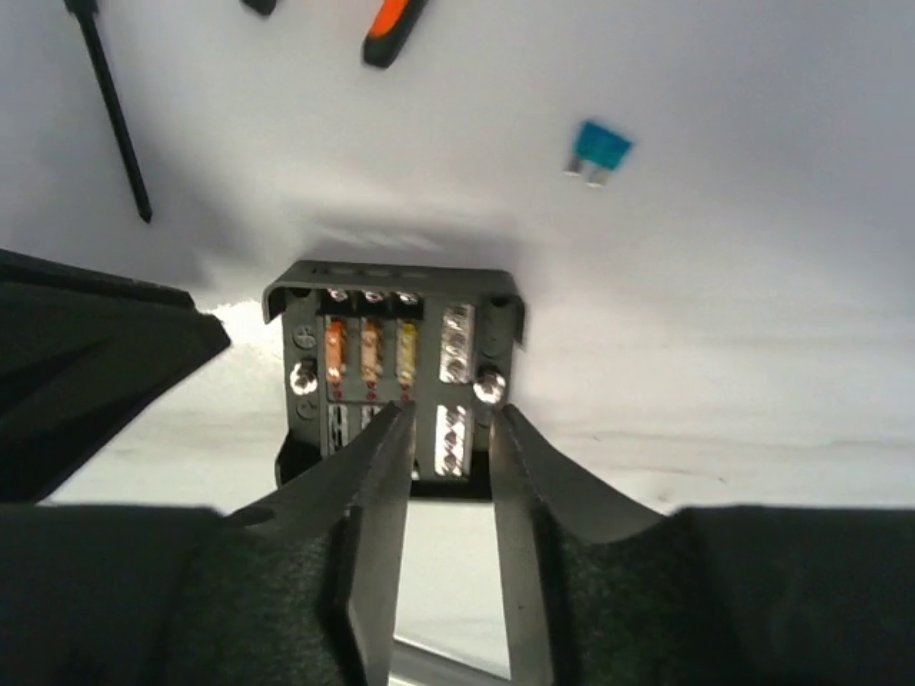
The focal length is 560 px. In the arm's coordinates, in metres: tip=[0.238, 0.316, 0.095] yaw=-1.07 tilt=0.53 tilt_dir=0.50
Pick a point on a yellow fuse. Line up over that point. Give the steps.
Yellow fuse: at (408, 336)
Going straight down, the gripper lands at: (446, 342)
Error right in the picture ~ -0.013 m
Error up in the picture ~ 0.003 m
Picture right, in the arm's axes = (cos(yaw), sin(yaw)) = (cos(-1.07), sin(-1.07)) = (0.480, -0.877)
Picture up, in the arm's axes = (-sin(yaw), cos(yaw)) = (0.877, 0.480)
Move = error right * picture right + error up * picture up = -0.013 * (0.480, -0.877) + 0.003 * (0.877, 0.480) = (-0.004, 0.013) m
Goal = tip + move = (0.238, 0.316) + (-0.004, 0.013) = (0.234, 0.329) m
Length of the move = sqrt((-0.004)**2 + 0.013**2) = 0.014 m
Lined up before moving (within 0.02 m)? 0.014 < 0.02, so yes
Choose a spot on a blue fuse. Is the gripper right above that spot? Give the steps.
Blue fuse: at (602, 149)
Going straight down, the gripper lands at: (446, 342)
Error right in the picture ~ 0.056 m
Error up in the picture ~ 0.065 m
Picture right, in the arm's axes = (cos(yaw), sin(yaw)) = (cos(-1.07), sin(-1.07)) = (0.480, -0.877)
Picture up, in the arm's axes = (-sin(yaw), cos(yaw)) = (0.877, 0.480)
Move = error right * picture right + error up * picture up = 0.056 * (0.480, -0.877) + 0.065 * (0.877, 0.480) = (0.084, -0.018) m
Goal = tip + move = (0.238, 0.316) + (0.084, -0.018) = (0.322, 0.298) m
Length of the move = sqrt(0.084**2 + (-0.018)**2) = 0.086 m
Lined up (within 0.02 m)? 0.086 >= 0.02, so no
